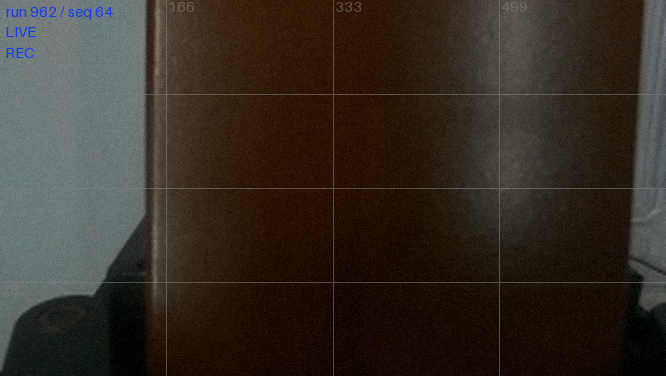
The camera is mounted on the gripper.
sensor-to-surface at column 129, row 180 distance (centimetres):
19.6
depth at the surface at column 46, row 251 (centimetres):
19.9
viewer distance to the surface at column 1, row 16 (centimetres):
18.3
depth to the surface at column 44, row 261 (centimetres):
19.9
